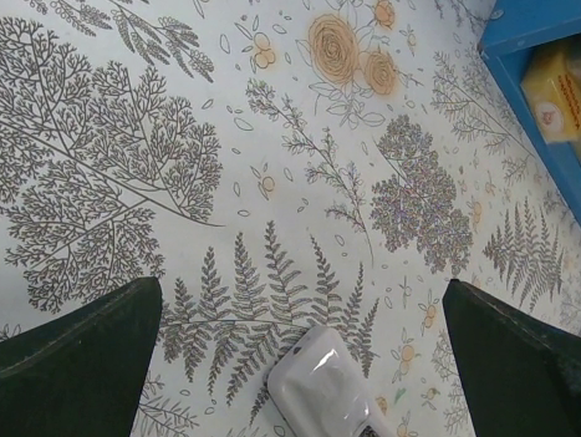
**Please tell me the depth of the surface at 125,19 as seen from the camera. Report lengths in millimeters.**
Approximately 207 millimeters

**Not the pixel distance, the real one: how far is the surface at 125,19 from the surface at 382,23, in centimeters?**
Approximately 16.9 centimeters

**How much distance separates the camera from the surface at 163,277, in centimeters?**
Approximately 21.5 centimeters

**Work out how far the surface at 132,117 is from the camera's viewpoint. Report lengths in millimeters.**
Approximately 208 millimeters

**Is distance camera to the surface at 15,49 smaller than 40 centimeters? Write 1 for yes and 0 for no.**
1

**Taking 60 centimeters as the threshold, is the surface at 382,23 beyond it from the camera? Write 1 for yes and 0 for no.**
0

